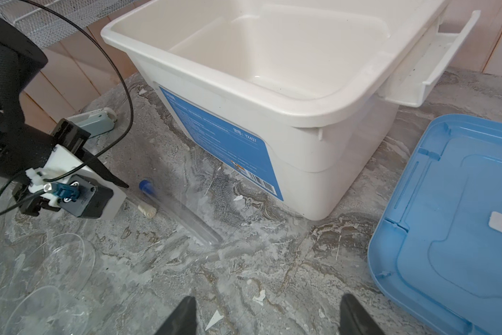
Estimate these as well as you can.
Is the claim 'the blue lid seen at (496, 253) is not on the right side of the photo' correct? no
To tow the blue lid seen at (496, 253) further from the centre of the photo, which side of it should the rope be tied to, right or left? right
